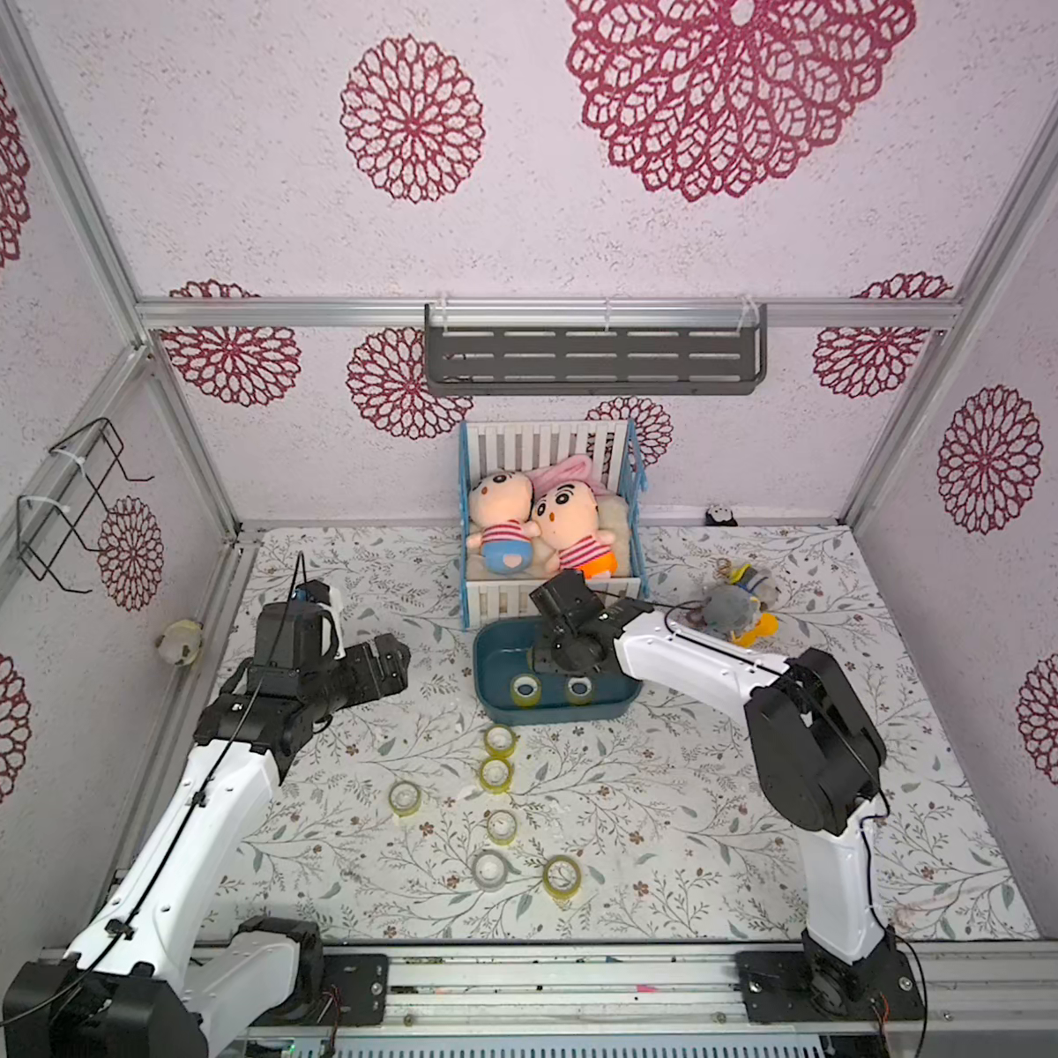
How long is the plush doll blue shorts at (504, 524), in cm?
17.6
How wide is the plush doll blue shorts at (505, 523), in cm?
11.0
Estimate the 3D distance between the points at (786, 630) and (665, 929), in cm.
52.2
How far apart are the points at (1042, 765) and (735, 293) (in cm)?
75.4
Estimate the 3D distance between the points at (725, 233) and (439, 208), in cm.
38.6
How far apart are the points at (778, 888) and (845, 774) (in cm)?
37.7
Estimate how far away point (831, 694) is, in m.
0.55
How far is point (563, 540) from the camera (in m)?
1.06
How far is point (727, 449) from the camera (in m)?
1.18
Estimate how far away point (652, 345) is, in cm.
95.3
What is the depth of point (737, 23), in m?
0.71
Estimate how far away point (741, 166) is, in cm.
82.4
